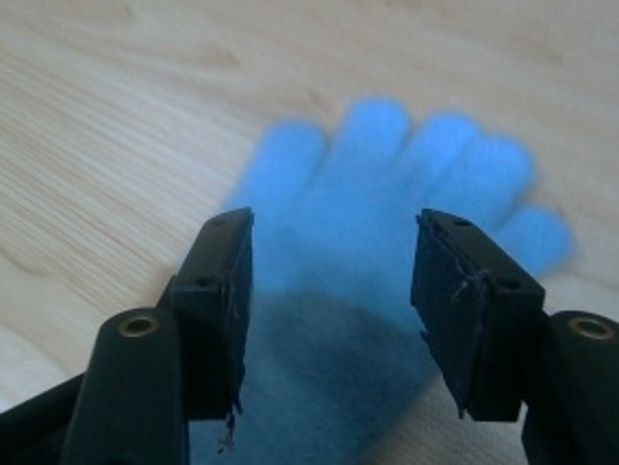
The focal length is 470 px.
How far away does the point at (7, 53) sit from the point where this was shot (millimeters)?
167 millimeters.

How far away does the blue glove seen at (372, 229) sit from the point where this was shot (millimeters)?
122 millimeters.

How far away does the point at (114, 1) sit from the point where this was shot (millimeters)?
178 millimeters.

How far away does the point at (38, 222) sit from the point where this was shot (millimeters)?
138 millimeters.

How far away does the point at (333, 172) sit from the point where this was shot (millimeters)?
139 millimeters.

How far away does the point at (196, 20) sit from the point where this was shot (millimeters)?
173 millimeters.

